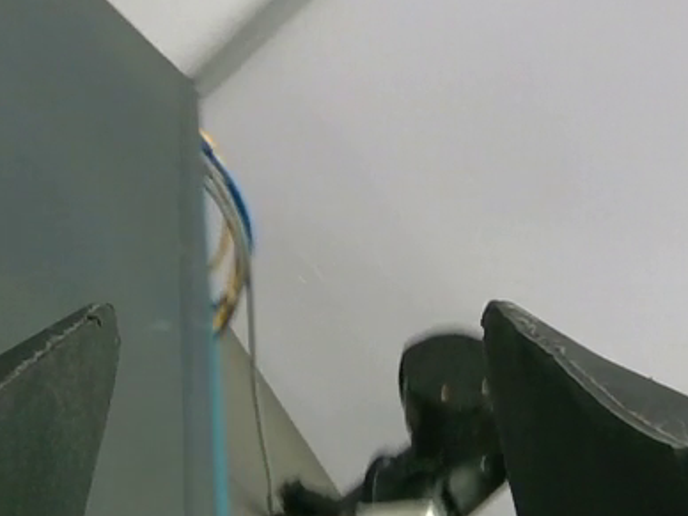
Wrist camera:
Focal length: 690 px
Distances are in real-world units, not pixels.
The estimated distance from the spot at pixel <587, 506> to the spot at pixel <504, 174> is 82.9 centimeters.
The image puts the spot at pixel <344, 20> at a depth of 94.2 centimeters.
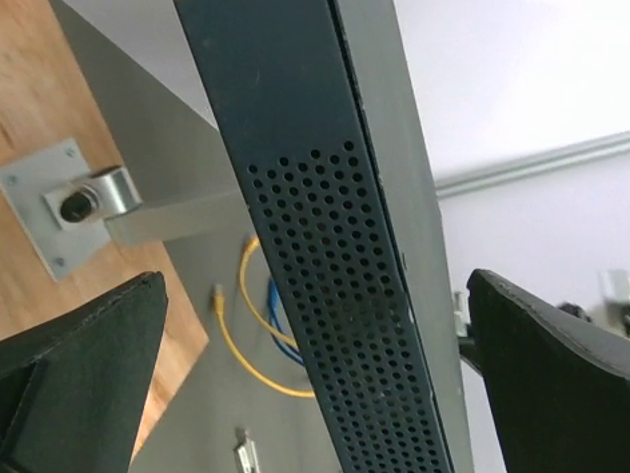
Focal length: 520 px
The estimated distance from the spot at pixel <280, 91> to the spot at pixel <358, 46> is 3.1 centimeters.
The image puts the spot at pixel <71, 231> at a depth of 45.0 centimeters.
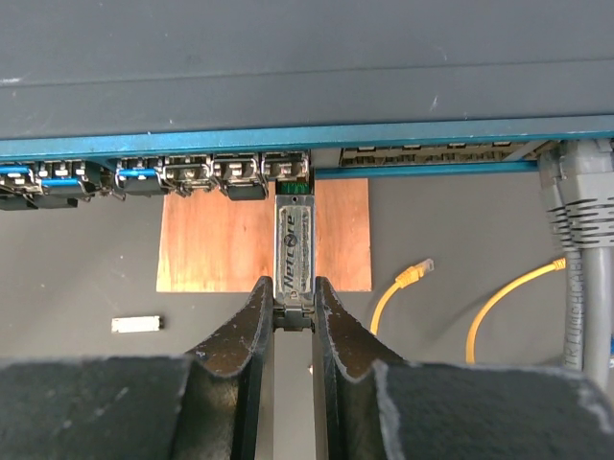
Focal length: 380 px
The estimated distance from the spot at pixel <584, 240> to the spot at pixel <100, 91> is 14.8 centimeters.
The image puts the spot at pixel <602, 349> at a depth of 11.5 centimeters.
